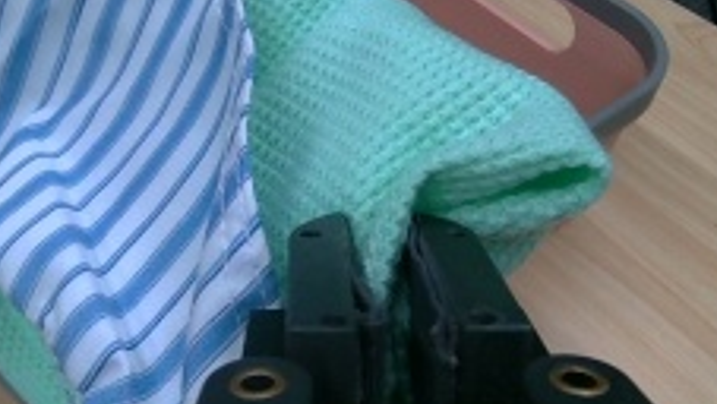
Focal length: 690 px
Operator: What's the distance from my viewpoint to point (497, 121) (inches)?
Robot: 3.6
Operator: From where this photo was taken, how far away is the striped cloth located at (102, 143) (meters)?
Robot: 0.120
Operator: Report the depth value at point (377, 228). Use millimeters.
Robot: 91
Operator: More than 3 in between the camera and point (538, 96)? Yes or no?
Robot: yes
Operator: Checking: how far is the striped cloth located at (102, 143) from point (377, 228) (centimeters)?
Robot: 5.8
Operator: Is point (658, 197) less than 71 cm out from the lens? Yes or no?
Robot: yes
